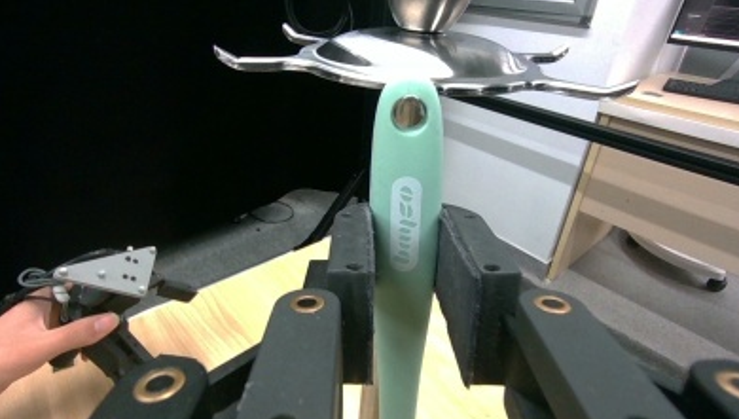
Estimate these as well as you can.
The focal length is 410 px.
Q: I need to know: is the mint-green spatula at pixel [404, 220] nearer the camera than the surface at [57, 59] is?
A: yep
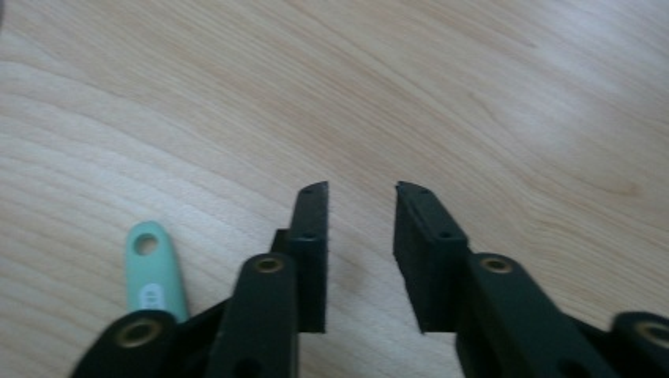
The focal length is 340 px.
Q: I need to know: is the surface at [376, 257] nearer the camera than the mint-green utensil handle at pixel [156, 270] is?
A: nope
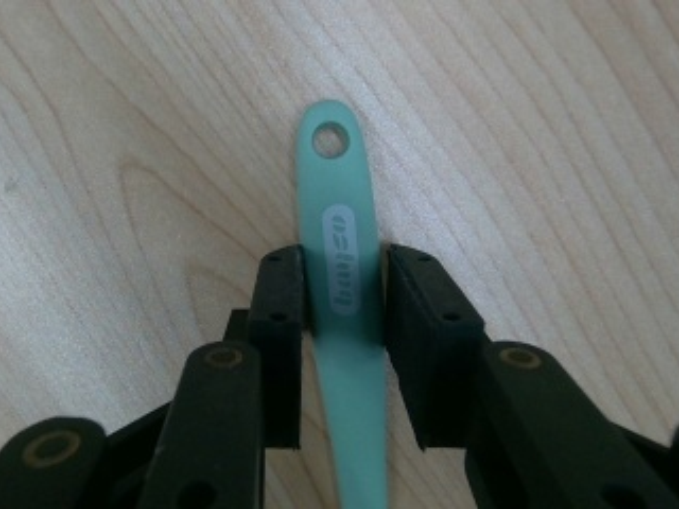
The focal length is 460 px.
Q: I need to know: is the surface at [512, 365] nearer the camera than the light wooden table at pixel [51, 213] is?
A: yep
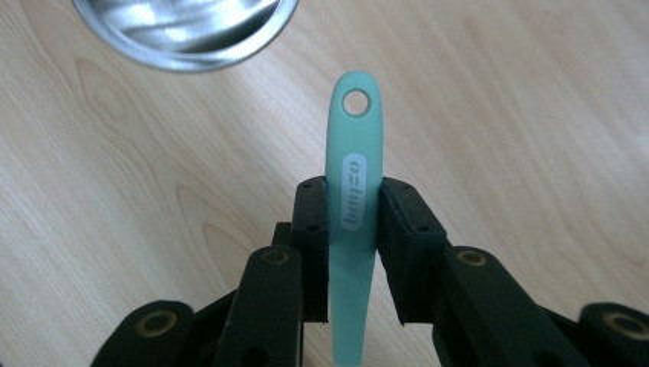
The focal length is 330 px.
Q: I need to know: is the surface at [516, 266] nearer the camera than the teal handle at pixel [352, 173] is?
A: nope
